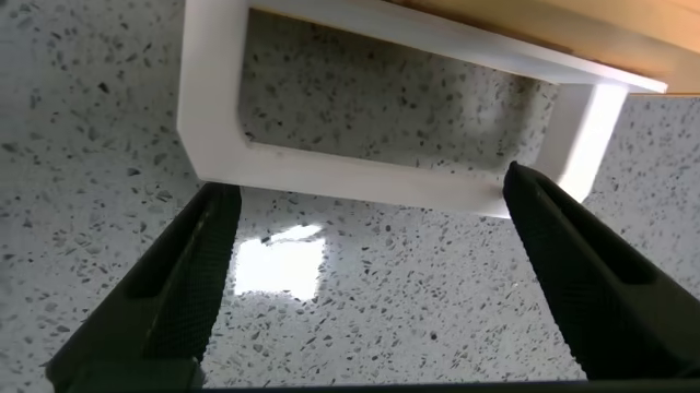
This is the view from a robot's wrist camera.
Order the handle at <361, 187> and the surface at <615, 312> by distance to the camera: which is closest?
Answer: The surface at <615, 312>
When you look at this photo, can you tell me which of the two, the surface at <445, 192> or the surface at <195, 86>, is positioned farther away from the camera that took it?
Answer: The surface at <445, 192>
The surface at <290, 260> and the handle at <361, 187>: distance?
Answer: 6.0 cm
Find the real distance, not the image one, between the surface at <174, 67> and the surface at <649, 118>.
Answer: 22.6 cm
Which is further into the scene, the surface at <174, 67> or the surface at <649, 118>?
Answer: The surface at <649, 118>
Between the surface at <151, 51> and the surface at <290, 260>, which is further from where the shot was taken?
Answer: The surface at <290, 260>
